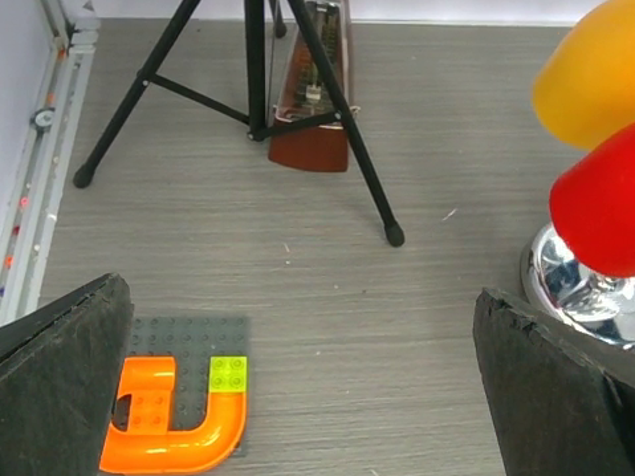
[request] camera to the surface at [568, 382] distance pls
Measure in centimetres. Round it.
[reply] roughly 10 centimetres
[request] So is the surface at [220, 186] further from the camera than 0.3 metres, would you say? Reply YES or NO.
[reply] YES
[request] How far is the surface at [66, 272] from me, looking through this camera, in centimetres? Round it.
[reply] roughly 58 centimetres
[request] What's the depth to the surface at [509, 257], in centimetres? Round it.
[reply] roughly 62 centimetres
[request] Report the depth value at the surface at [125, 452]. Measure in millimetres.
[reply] roughly 462 millimetres
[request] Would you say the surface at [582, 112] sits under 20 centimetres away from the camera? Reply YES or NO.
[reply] NO
